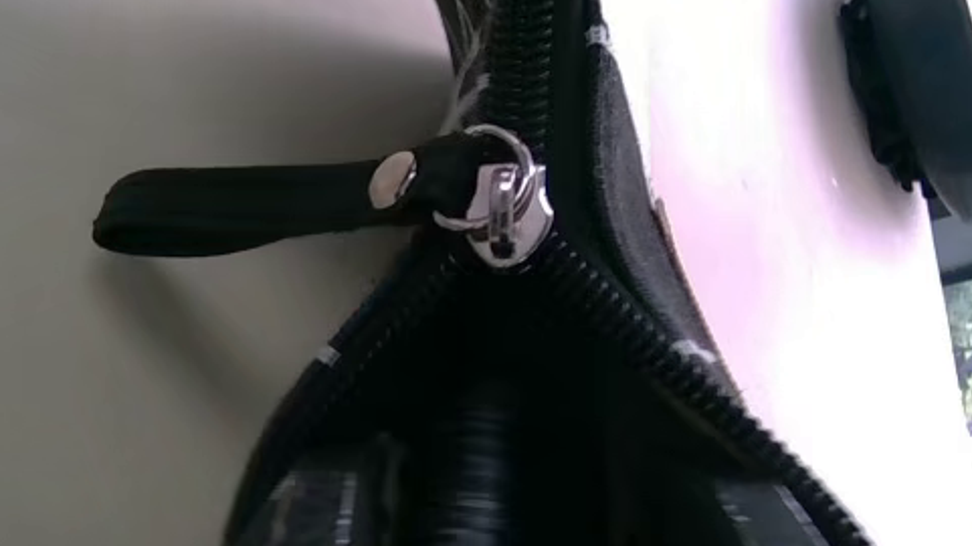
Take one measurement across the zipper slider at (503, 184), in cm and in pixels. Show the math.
Actual span: about 1.1 cm
Edge pixels: (465, 233), (531, 151)
Span in the image = sqrt((531 - 465)^2 + (233 - 151)^2) = 105 px
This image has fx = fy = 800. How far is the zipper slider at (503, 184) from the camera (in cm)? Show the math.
Distance from the camera = focal length * actual span / span in the image = 800 * 1.1 / 105 = 8.4 cm
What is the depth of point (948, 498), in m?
0.47
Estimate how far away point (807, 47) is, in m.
0.44
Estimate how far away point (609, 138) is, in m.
0.09
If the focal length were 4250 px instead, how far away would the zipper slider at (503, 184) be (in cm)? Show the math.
Distance from the camera = focal length * actual span / span in the image = 4250 * 1.1 / 105 = 44.5 cm
